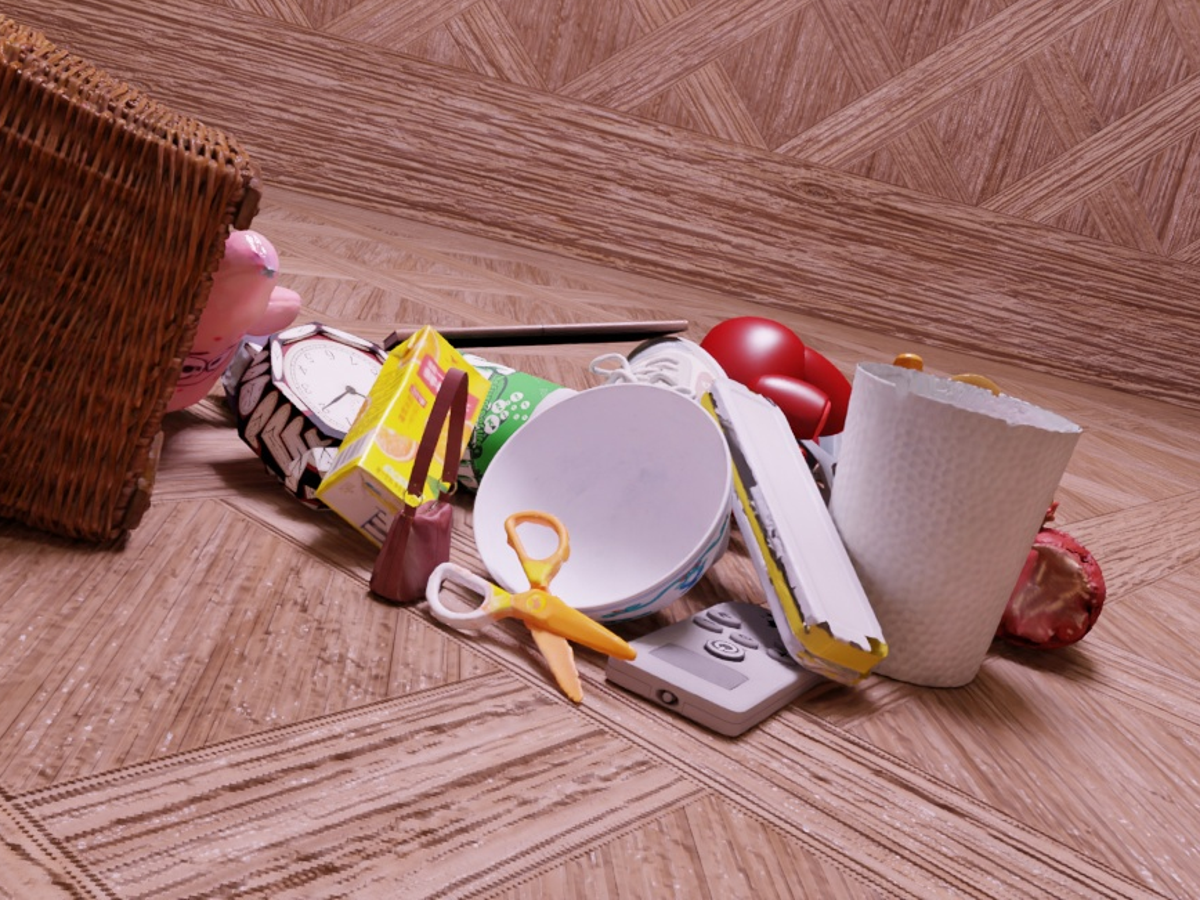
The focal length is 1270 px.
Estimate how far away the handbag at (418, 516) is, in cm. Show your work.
Edges: (466, 372), (384, 601)
Physical size across the view ≈ 12.5 cm
Size in pixels = √((466 − 384)² + (601 − 372)²) = 243 px
Distance = focal length × physical size / size in pixels = 1270 × 12.5 / 243 = 65.3 cm
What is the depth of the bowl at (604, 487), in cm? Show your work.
Edges: (474, 503), (732, 503)
Physical size across the view ≈ 14.2 cm
Size in pixels = 732 − 474 = 258 px
Distance = focal length × physical size / size in pixels = 1270 × 14.2 / 258 = 69.9 cm
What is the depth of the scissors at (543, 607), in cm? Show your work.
Edges: (518, 511), (623, 660)
Physical size across the view ≈ 8.9 cm
Size in pixels = √((623 − 518)² + (660 − 511)²) = 182 px
Distance = focal length × physical size / size in pixels = 1270 × 8.9 / 182 = 62.1 cm
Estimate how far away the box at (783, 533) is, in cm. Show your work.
Edges: (725, 379), (851, 685)
Physical size across the view ≈ 18.8 cm
Size in pixels = √((851 − 725)² + (685 − 379)²) = 331 px
Distance = focal length × physical size / size in pixels = 1270 × 18.8 / 331 = 72.1 cm
